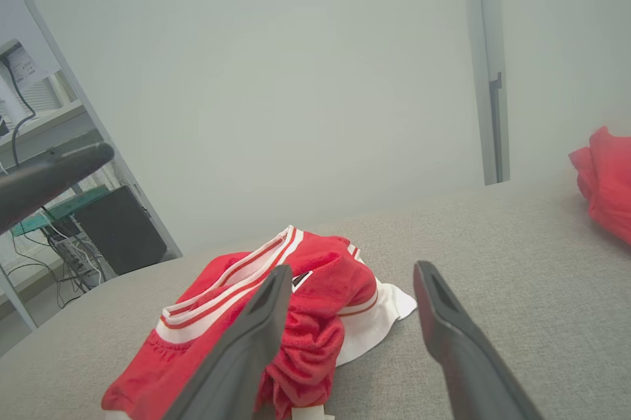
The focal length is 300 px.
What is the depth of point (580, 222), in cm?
31.7
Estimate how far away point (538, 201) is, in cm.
38.6
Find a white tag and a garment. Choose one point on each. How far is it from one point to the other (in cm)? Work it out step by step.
White tag: at (309, 419), depth: about 20.8 cm
Garment: at (358, 317), depth: about 24.0 cm
Gap in the image plane: about 7.1 cm
Depth gap = 24.0 - 20.8 = 3.2 cm
Total distance = sqrt(gap in the image plane^2 + depth gap^2) = sqrt(7.1^2 + 3.2^2) = 7.8 cm
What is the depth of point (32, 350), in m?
0.439
